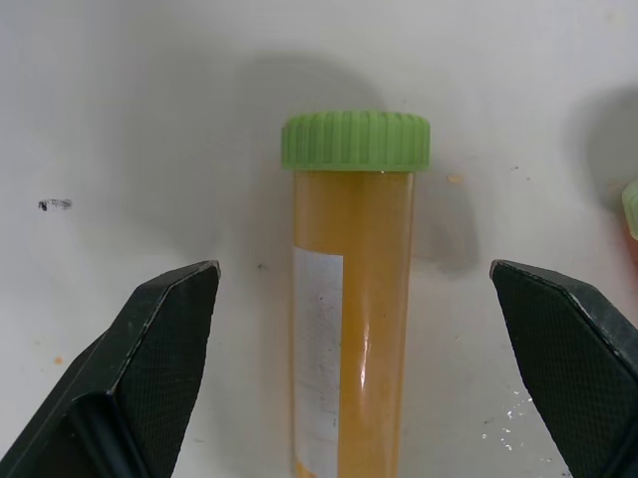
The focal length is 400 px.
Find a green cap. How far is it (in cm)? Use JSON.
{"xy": [329, 139], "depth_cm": 8.4}
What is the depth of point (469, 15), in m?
0.100
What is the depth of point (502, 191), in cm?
10.6
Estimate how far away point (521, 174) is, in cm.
10.5
